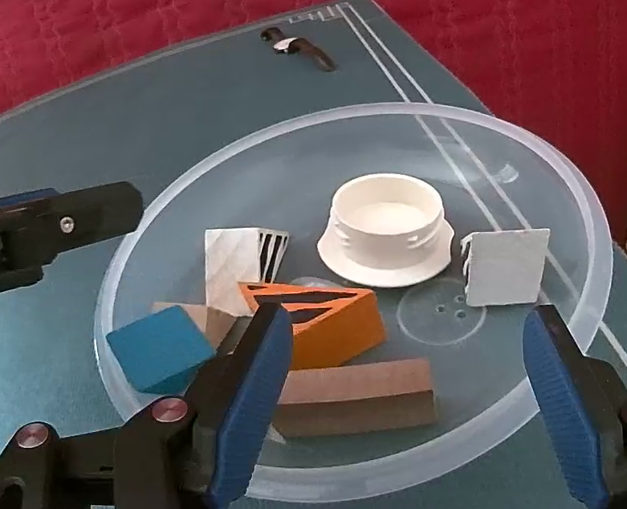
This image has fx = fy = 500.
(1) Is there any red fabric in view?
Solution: Yes, there's red fabric along the top of the picture.
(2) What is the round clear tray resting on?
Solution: A dark teal-grey surface with white lines
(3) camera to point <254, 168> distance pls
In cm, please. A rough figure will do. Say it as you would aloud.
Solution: twenty-nine centimetres
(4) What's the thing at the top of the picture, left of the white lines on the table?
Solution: It's a small dark brown, curved object with a shiny silver-white band.
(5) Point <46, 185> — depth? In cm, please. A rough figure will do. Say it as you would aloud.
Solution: forty-two centimetres
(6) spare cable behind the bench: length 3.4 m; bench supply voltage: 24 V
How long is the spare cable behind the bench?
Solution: 3.4 m
